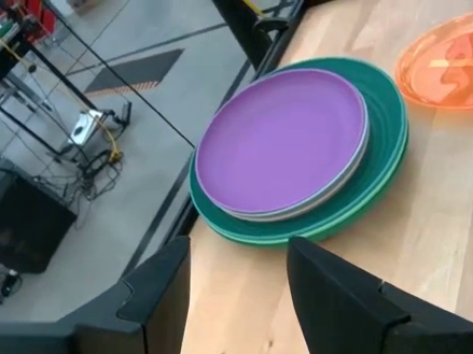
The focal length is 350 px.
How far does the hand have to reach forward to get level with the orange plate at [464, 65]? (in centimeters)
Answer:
About 31.6 centimeters
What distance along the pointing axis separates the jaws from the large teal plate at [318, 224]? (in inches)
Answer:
About 7.8 inches
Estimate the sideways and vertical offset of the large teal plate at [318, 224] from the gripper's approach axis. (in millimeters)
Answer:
91 millimeters to the right and 78 millimeters down
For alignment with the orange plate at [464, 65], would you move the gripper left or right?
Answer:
Right
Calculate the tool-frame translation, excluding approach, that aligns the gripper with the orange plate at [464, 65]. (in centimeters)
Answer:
27.5 centimeters to the right and 6.2 centimeters up
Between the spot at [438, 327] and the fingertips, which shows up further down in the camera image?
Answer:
The spot at [438, 327]
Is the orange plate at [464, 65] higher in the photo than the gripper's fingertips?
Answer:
Yes
